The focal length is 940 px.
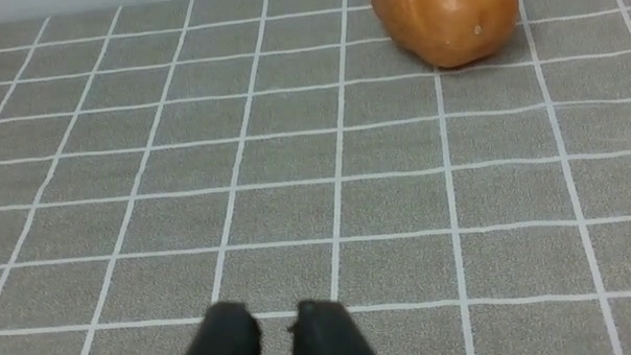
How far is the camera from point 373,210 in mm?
396

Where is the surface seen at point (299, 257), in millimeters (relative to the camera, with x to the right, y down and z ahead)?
(-7, 32, 381)

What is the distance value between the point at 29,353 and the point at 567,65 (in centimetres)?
27.8

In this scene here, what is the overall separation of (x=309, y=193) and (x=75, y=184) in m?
0.12

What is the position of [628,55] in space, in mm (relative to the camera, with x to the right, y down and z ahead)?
(148, -58, 456)

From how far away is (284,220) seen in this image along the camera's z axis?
400mm

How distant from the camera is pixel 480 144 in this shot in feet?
1.38

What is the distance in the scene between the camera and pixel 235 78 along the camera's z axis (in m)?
0.50

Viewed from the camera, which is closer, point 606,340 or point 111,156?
point 606,340

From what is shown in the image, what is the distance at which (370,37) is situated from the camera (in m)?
0.51

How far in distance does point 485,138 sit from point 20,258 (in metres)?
0.21

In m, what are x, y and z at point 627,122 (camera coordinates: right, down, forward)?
(0.134, -0.024, 0.416)

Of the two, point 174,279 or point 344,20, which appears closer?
point 174,279

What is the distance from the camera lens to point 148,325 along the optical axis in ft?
1.19

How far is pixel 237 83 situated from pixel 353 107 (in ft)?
0.23

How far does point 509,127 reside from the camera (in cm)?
42.6

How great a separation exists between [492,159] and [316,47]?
0.456 feet

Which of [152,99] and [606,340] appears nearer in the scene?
[606,340]

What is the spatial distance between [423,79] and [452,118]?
3.7 cm

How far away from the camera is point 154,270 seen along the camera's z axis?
0.39 metres

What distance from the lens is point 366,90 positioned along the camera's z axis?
0.47 meters
